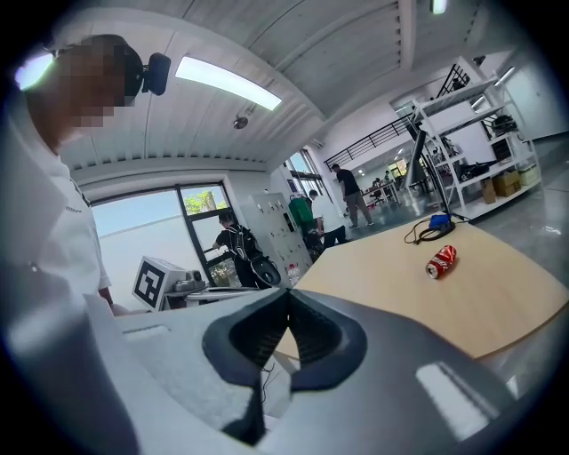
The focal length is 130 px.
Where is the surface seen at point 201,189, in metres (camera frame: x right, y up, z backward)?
(-1.737, 0.688, -2.338)

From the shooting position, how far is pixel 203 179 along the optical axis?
225.0 cm

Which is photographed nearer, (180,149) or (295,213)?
(180,149)

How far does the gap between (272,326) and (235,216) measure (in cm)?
276.8

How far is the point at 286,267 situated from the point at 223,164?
7.609 ft

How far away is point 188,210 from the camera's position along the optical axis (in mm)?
2064

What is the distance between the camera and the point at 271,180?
3.511 metres

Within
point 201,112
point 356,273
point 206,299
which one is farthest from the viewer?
point 201,112

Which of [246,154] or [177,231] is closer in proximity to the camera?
[177,231]

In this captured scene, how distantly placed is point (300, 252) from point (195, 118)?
9.127 ft

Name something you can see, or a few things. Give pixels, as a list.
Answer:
- can (440, 262)

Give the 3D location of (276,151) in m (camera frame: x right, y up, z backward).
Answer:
(-0.328, 1.778, -3.031)

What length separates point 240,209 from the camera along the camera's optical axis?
247.1 centimetres

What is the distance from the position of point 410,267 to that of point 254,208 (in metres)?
2.185

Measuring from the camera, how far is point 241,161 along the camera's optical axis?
9.160 feet

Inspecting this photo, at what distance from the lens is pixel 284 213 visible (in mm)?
2732

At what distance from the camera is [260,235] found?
2318 millimetres

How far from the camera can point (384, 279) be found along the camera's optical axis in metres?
0.467
